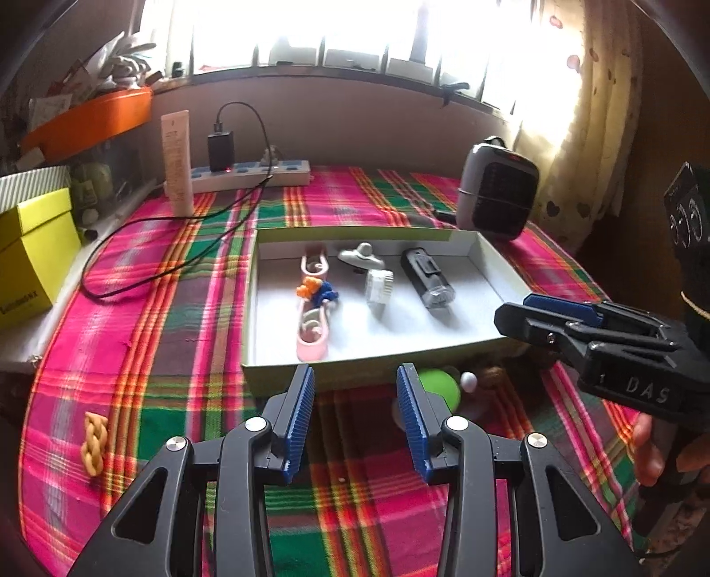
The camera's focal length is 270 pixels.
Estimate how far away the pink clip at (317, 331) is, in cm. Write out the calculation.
Actual span ~ 2.1 cm
Edges: (297, 331), (329, 331)
Apparent span = 329 - 297 = 32 px
Depth = focal length * actual span / apparent span = 270 * 2.1 / 32 = 17.7 cm
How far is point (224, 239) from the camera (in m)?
0.27
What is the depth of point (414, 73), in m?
0.46
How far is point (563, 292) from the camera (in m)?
0.29
